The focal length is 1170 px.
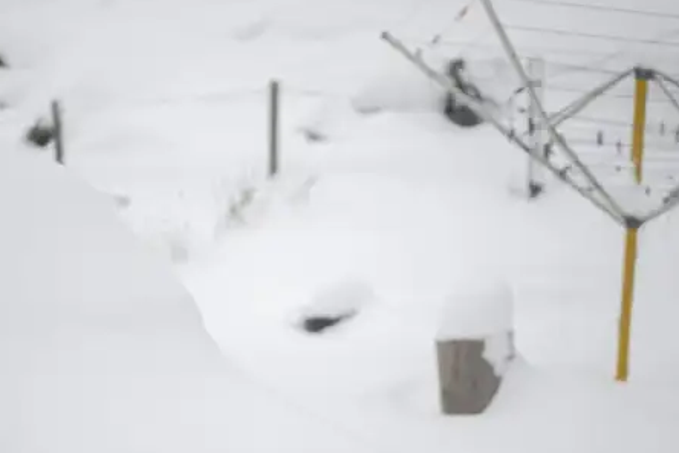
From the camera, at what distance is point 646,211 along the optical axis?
25.3 ft

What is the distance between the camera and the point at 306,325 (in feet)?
28.1

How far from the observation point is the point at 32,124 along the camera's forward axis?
45.5ft

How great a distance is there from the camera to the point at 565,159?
1196 cm

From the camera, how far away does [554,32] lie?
48.8ft

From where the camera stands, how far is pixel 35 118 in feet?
46.2

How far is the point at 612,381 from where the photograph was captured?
688 cm

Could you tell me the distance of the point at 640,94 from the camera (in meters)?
8.77
